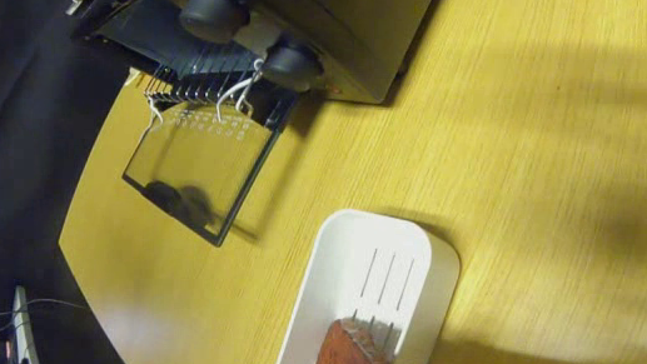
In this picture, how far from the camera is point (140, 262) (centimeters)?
49.6 cm.
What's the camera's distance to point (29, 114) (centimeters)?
103.2 cm.
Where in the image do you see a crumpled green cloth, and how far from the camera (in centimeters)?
Not in view.
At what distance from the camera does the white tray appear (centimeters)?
24.5 cm.
